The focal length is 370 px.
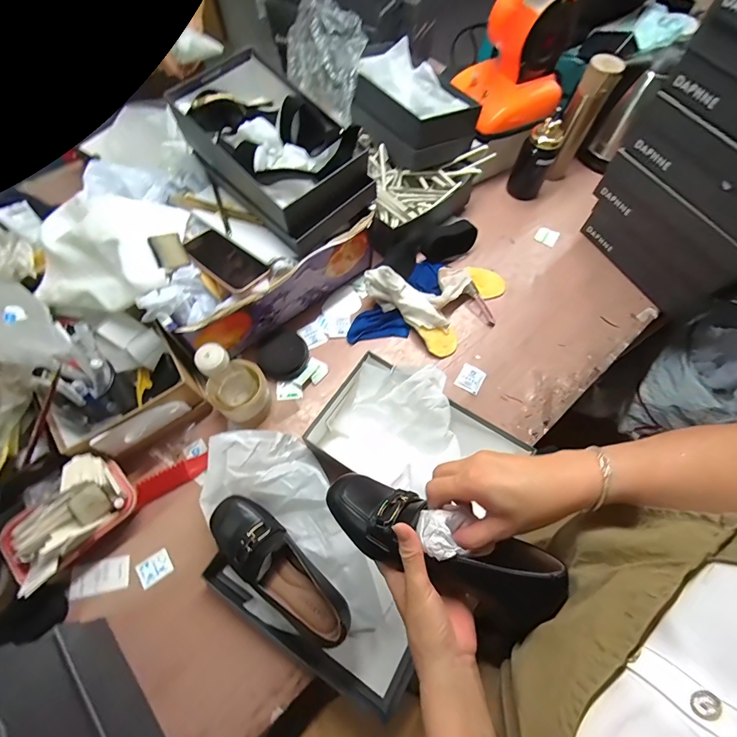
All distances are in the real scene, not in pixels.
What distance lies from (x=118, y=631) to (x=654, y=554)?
2.113 feet

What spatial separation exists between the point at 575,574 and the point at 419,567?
0.416 ft

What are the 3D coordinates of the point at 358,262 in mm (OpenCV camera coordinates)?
(-21, -213, 744)

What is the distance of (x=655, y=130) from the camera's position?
0.61 m

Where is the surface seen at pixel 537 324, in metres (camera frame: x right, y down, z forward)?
(0.338, -0.089, 0.741)

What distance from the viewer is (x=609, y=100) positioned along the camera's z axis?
801mm

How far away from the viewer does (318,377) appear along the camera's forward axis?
67.8cm

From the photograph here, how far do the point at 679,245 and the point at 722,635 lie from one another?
705 millimetres

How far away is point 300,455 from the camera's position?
1.883ft

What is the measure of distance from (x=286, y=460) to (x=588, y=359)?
22.79 inches

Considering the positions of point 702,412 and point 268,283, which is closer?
point 268,283

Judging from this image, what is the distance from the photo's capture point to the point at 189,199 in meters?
0.66

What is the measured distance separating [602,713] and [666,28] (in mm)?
1324

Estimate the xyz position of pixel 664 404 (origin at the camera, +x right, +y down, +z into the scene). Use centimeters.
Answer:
(67.1, 8.2, 84.1)

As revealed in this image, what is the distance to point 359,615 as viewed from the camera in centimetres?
51.4

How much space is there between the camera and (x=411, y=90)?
2.288ft

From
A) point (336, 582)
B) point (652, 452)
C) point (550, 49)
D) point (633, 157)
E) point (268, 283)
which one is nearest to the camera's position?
point (652, 452)

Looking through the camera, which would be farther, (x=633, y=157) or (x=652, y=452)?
(x=633, y=157)

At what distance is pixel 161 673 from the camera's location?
19.68 inches

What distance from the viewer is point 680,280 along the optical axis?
0.69 metres

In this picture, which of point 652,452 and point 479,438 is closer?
point 652,452

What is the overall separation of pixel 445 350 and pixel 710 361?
588 millimetres

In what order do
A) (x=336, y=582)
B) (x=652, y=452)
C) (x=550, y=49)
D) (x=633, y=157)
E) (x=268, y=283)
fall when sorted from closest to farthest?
(x=652, y=452), (x=336, y=582), (x=268, y=283), (x=633, y=157), (x=550, y=49)
